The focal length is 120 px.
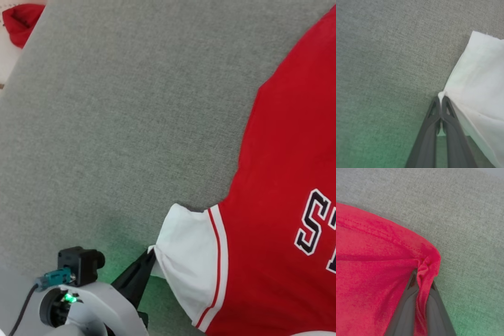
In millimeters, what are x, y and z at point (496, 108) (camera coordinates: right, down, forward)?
(73, 24, 101)

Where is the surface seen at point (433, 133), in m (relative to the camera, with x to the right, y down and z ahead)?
(0.008, 0.029, 0.068)

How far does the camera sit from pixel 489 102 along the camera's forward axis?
0.329 ft

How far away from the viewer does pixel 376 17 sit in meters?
0.104

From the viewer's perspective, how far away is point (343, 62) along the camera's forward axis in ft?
0.322

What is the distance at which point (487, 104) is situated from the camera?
10.0 centimetres

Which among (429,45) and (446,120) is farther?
(429,45)

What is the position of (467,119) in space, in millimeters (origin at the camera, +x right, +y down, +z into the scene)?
(41, 31, 96)

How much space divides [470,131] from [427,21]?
0.108 metres

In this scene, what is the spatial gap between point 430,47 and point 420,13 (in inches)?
1.35

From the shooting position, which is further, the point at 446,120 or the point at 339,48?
the point at 339,48

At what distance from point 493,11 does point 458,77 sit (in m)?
0.095

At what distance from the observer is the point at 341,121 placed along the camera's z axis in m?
0.093

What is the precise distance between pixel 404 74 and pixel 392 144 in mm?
55

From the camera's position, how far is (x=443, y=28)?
10.8 centimetres

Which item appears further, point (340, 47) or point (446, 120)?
point (340, 47)

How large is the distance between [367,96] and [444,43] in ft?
0.258

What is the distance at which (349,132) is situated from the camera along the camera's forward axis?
0.093 meters

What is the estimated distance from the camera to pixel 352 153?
3.59 inches

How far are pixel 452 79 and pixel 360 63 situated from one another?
0.075 meters

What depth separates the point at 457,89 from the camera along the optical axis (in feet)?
0.320
